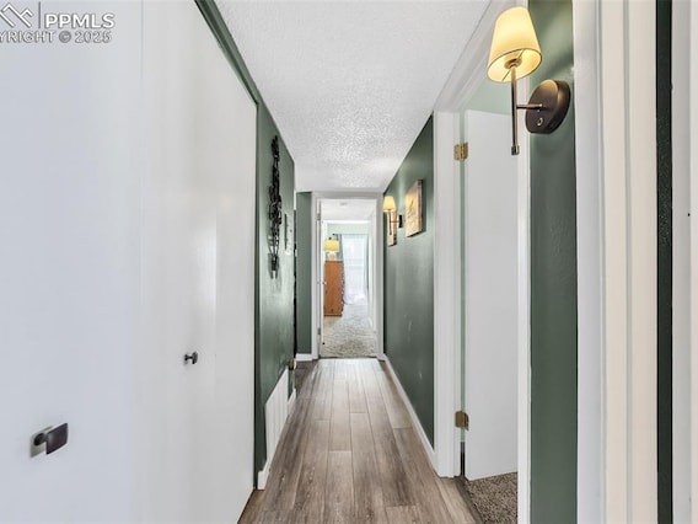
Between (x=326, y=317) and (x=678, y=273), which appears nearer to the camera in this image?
(x=678, y=273)

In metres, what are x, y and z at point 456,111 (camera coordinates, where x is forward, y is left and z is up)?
(1.94, -0.64, 0.89)

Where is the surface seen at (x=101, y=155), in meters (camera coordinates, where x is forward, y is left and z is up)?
(0.69, 0.51, 0.22)

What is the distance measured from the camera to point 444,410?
194cm

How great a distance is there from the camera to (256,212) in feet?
6.08

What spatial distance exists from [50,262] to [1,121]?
236mm

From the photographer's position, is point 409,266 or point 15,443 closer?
point 15,443

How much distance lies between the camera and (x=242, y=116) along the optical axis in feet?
5.20

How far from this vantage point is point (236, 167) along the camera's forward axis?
1.51 meters

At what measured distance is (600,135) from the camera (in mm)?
604

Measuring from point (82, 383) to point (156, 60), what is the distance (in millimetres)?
781

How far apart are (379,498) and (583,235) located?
1.73m

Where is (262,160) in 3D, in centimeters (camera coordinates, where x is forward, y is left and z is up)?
(196, 51, 60)

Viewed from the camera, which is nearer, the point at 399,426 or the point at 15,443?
the point at 15,443

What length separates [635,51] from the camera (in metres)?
0.59

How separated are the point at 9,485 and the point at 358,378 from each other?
341 cm

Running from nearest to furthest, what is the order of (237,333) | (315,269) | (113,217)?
(113,217) → (237,333) → (315,269)

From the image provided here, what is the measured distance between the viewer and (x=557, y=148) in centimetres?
88

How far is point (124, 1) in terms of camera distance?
2.49 feet

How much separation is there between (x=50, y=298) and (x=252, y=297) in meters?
1.20

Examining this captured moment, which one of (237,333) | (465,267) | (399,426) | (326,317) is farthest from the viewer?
(326,317)

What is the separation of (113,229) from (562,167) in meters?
1.10

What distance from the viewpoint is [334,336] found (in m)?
5.98
